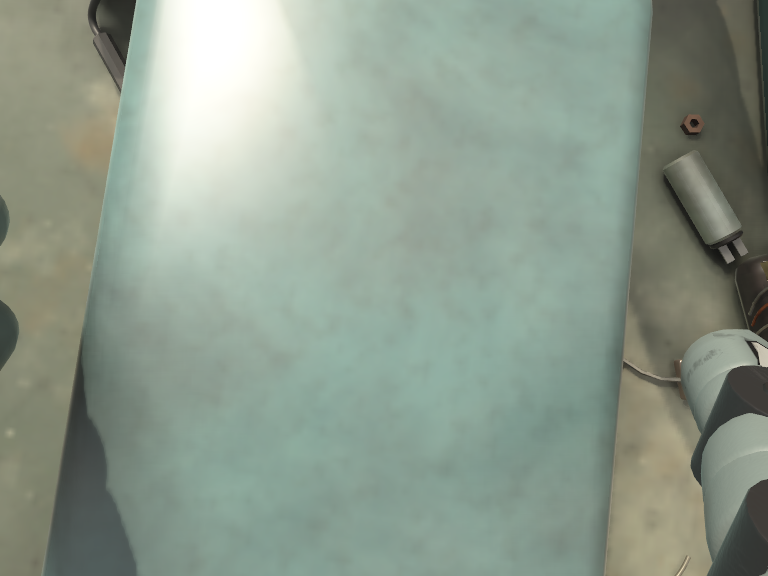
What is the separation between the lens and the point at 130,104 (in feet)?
0.453

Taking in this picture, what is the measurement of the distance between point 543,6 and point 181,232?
90mm

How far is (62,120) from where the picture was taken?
0.815 ft

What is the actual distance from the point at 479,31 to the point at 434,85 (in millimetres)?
15

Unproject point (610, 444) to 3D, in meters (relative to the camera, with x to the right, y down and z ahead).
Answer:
(0.046, 0.032, 0.137)

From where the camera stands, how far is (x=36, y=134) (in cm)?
24.7

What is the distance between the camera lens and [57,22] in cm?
25.2

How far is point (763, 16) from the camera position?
259 mm

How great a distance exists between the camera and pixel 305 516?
0.131 metres

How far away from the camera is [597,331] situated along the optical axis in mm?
138

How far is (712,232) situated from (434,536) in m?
0.174

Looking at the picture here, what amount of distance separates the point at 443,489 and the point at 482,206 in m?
0.058

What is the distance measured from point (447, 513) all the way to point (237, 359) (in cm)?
5.1

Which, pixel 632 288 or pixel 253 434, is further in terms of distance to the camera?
pixel 632 288

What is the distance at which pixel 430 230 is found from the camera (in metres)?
0.138

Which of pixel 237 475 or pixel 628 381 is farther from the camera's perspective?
pixel 628 381

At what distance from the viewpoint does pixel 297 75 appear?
0.139 metres

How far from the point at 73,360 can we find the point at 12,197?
64mm

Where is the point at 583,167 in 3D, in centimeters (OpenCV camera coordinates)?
(4.2, -2.5, 14.1)

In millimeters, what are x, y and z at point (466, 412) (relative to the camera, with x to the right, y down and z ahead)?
(17, 25, 135)

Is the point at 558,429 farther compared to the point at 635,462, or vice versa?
the point at 635,462
